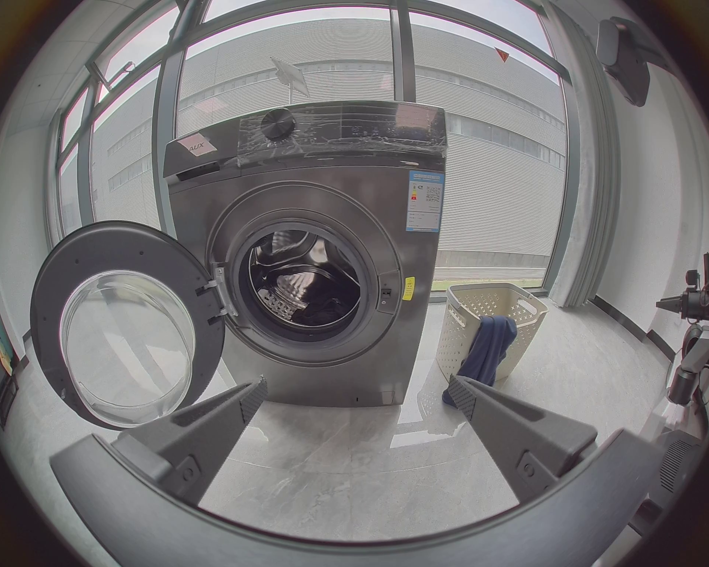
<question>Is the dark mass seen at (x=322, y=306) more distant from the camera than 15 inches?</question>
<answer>yes</answer>
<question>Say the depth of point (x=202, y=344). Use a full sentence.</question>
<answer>The distance between the lens and point (x=202, y=344) is 14.0 inches.</answer>
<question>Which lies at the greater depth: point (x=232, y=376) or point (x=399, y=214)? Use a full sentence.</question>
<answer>Out of point (x=232, y=376) and point (x=399, y=214), the one further from the camera is point (x=232, y=376).</answer>
